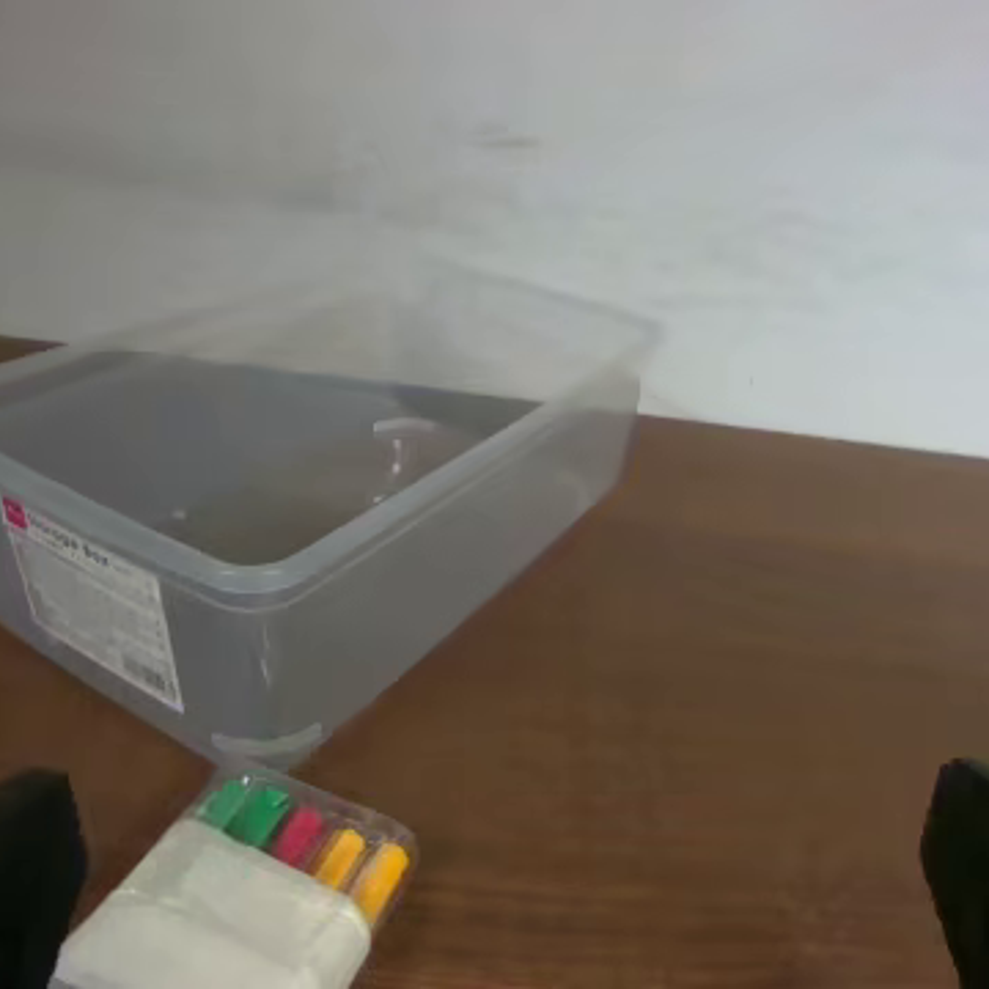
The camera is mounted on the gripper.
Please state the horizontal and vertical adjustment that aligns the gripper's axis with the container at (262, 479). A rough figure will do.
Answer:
left: 5 in and down: 5 in
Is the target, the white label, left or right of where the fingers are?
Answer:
left
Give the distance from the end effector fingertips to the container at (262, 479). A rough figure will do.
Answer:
roughly 17 in
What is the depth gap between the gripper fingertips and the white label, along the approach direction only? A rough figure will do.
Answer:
roughly 7 in
